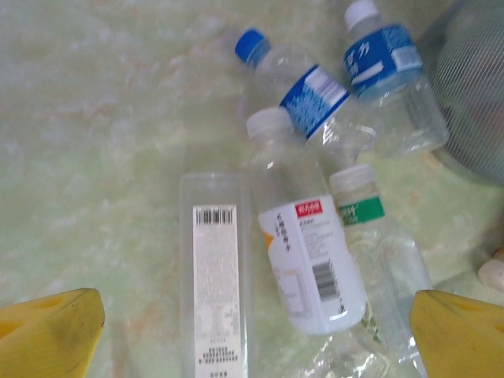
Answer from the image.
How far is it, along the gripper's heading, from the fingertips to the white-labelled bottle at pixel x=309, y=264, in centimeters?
10.5 cm

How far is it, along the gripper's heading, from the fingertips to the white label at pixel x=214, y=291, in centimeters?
9.1 cm

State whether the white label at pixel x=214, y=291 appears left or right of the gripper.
left

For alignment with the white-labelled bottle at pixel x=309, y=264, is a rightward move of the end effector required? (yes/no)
yes

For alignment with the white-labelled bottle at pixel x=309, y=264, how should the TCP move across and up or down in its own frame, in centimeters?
right 4.0 cm, down 8.9 cm

